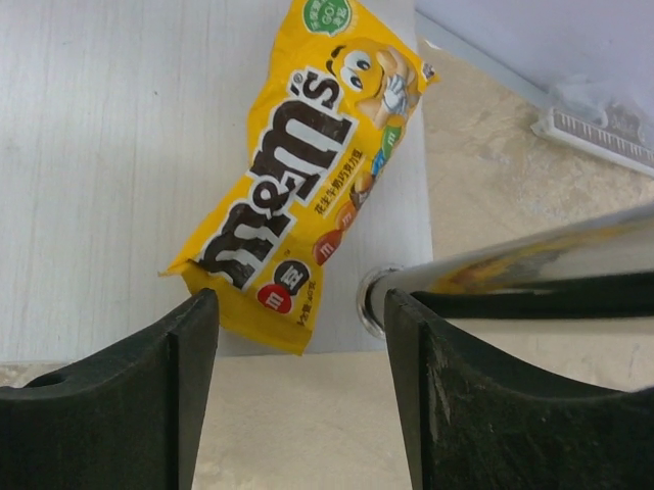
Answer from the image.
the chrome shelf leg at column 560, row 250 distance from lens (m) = 0.096
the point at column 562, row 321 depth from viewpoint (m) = 0.099
